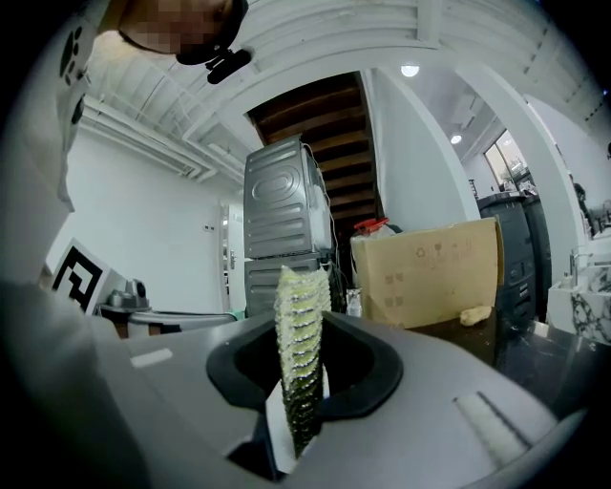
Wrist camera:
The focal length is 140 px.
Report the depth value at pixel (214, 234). ~2112 millimetres
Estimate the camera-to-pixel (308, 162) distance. ~926 millimetres
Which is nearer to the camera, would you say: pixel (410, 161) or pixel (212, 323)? Pixel (212, 323)
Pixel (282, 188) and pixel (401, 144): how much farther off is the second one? ~136 millimetres
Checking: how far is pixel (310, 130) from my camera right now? ~1391 millimetres
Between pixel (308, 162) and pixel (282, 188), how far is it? ~278 millimetres
